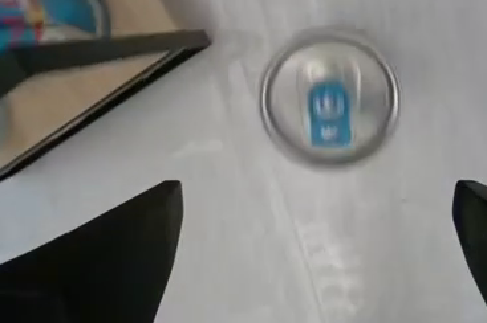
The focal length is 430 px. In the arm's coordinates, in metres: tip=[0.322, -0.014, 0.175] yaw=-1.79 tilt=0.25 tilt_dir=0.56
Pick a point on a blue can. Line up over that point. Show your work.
Blue can: pixel (329, 107)
Spot straight below the gripper: (339, 105)
Offset right in the image ≈ -0.007 m
Offset up in the image ≈ -0.002 m
Image right, in the arm's axes = (cos(yaw), sin(yaw)) = (cos(-1.79), sin(-1.79)) = (-0.217, -0.976)
Image up, in the arm's axes = (-sin(yaw), cos(yaw)) = (0.976, -0.217)
Move = offset right × image right + offset up × image up = -0.007 × (-0.217, -0.976) + (-0.002) × (0.976, -0.217) = (0.000, 0.007) m
Goal = tip + move = (0.322, -0.014) + (0.000, 0.007) = (0.322, -0.007) m
Length of the move = √(0.000² + 0.007²) = 0.007 m
Lined up before moving (within 0.02 m)? 0.007 < 0.02, so yes
